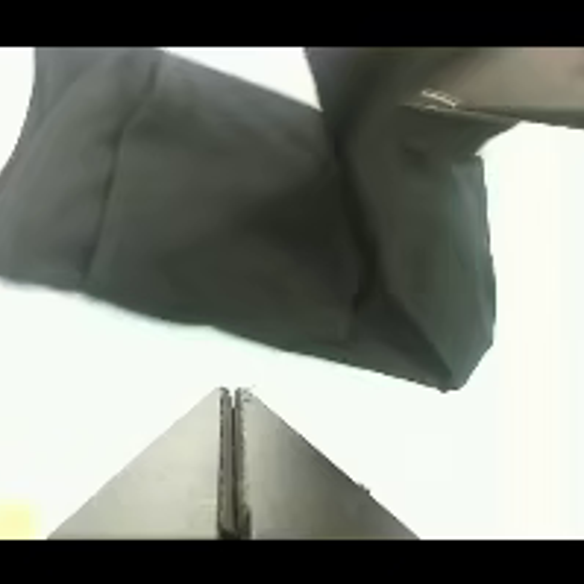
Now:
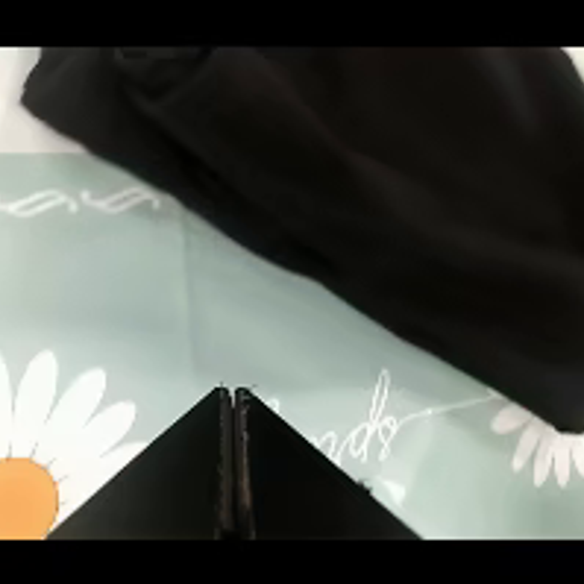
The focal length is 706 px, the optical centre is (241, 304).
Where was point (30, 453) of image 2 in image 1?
[16, 503]
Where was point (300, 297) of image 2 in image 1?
[194, 350]
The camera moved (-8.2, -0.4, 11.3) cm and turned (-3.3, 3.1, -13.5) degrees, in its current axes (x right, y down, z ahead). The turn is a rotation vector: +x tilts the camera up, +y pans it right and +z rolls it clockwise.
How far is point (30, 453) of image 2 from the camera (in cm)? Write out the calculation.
Same point in image 1: (16, 503)
Lens distortion: small
Without the rotation = (16, 503) rotated by (3.3, -3.1, 13.5) degrees = (-60, 401)
Parallax in x = -60 - 30 = -90 px
Pixels from centre = -60 - 241 = -301 px
Depth = (focal length · move right - pixels from centre · move ahead) / parallax = (706 · (-8.2) - (-301) · 11.3) / (-90) = (-5789.2 - (-3401.3)) / (-90) = -2387.9 / (-90) = 26.5 cm
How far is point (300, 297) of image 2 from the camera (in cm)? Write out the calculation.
Same point in image 1: (194, 350)
Lens distortion: small
Without the rotation = (194, 350) rotated by (3.3, -3.1, 13.5) degrees = (151, 293)
Parallax in x = 151 - 300 = -149 px
Pixels from centre = 151 - 241 = -90 px
Depth = (focal length · move right - pixels from centre · move ahead) / parallax = (706 · (-8.2) - (-90) · 11.3) / (-149) = (-5789.2 - (-1017)) / (-149) = -4772.2 / (-149) = 32.0 cm
